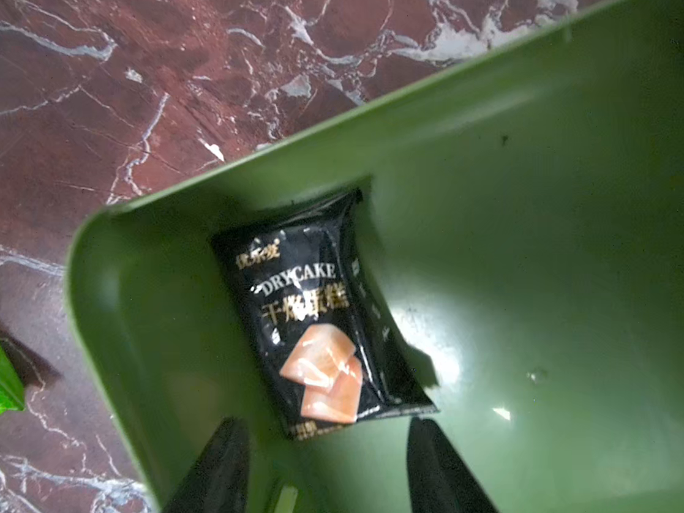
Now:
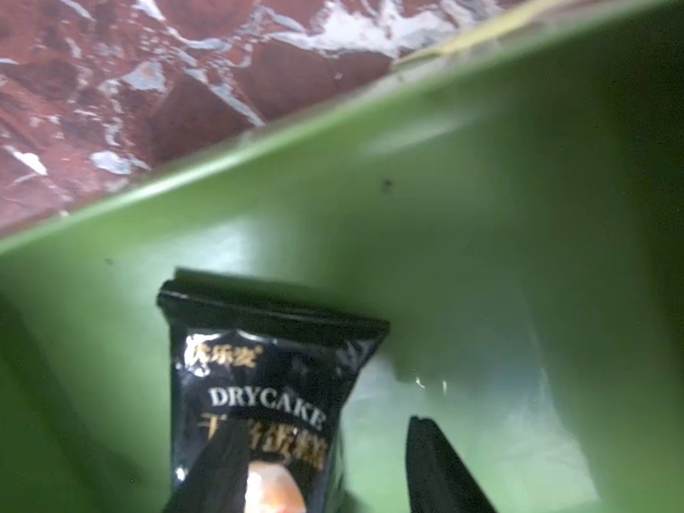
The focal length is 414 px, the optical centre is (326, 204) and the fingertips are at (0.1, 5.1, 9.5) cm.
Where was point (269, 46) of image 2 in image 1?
[391, 60]
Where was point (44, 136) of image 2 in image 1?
[225, 131]
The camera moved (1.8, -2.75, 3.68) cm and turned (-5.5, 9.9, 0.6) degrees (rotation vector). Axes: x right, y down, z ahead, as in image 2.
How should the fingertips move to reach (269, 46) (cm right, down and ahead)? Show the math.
Match in image 1: (391, 60)
Lens distortion: small
Without the rotation = (391, 60) rotated by (5.5, -9.9, -0.6) degrees = (318, 15)
Parallax in x = 318 - 269 = 49 px
Pixels from centre = 318 - 326 = -8 px
Depth = (focal length * move right - pixels from centre * move ahead) / parallax = (414 * 1.8 - (-8) * 3.68) / 49 = (745.2 - (-29.44)) / 49 = 774.64 / 49 = 15.8 cm
Right of the camera ~ -2.2 cm
Down from the camera ~ -5.6 cm
Offset = (right, down, depth) - fingertips = (-2.2, -5.6, 15.8) - (0.1, 5.1, 9.5) = (-2.3, -10.7, 6.3) cm
Between the fingers? no
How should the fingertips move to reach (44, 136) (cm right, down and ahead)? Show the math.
Match in image 1: (225, 131)
Lens distortion: small
Without the rotation = (225, 131) rotated by (5.5, -9.9, -0.6) degrees = (141, 85)
Parallax in x = 141 - 44 = 97 px
Pixels from centre = 141 - 326 = -185 px
Depth = (focal length * move right - pixels from centre * move ahead) / parallax = (414 * 1.8 - (-185) * 3.68) / 97 = (745.2 - (-680.8)) / 97 = 1426 / 97 = 14.7 cm
Right of the camera = (x - centre x) * depth / focal length = (44 - 326) * 14.7 / 414 = -10.0 cm
Down from the camera = (y - centre y) * depth / focal length = (136 - 204) * 14.7 / 414 = -2.4 cm
Offset = (right, down, depth) - fingertips = (-10.0, -2.4, 14.7) - (0.1, 5.1, 9.5) = (-10.1, -7.5, 5.2) cm
Between the fingers? no
